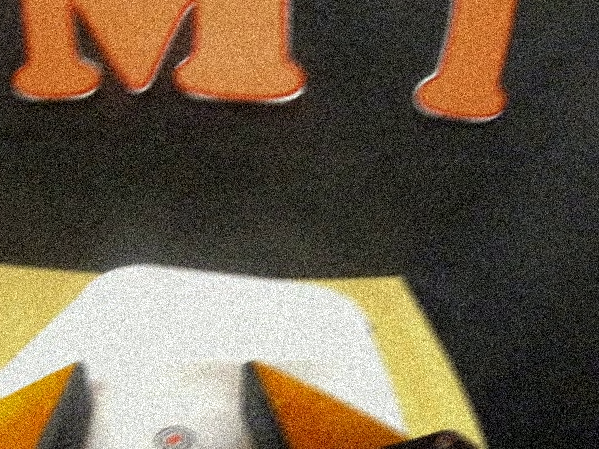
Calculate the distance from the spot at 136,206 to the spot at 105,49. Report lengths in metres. 0.264
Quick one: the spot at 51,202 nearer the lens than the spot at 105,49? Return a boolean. false
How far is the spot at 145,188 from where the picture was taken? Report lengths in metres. 0.503
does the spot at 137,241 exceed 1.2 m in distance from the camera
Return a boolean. false
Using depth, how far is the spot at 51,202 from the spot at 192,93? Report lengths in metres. 0.304
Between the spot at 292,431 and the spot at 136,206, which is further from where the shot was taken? spot at 136,206
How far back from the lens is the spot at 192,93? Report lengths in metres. 0.407
